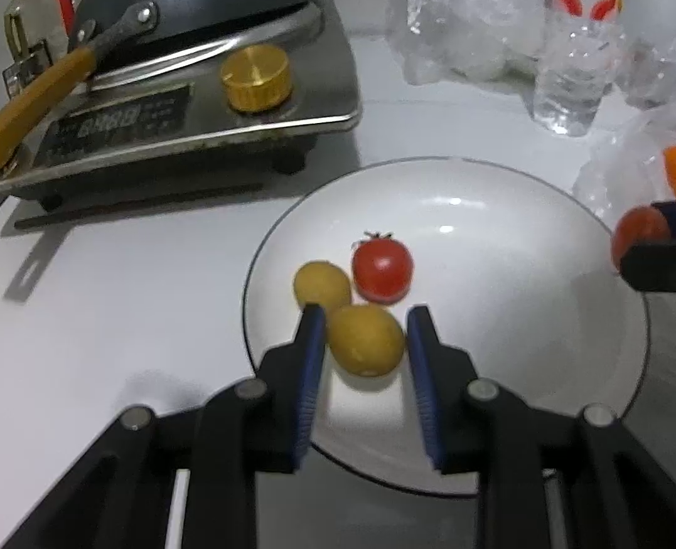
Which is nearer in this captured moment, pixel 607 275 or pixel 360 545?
pixel 360 545

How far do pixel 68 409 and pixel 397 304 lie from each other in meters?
0.177

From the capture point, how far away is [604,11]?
0.621 feet

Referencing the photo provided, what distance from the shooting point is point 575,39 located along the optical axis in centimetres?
21.6

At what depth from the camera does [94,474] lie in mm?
56

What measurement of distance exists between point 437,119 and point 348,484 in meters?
0.290

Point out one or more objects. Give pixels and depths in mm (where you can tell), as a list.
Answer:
- white plate (523,319): 163 mm
- water bottle (580,16)
- red tomato (381,267): 161 mm
- stove (214,118): 196 mm

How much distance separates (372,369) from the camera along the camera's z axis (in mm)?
120

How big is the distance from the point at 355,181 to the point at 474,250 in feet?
0.244

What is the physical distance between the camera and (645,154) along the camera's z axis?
21.3 centimetres

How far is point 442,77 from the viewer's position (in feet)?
1.196

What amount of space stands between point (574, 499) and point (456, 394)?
0.037 meters

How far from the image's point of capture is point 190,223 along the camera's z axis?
242mm

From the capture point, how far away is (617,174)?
0.661 ft

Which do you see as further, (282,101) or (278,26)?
(278,26)

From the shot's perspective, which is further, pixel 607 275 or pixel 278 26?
pixel 278 26

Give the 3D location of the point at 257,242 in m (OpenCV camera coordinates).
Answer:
(-0.048, -0.018, 0.223)

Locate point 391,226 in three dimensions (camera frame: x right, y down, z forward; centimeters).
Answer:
(2.9, -2.6, 20.6)
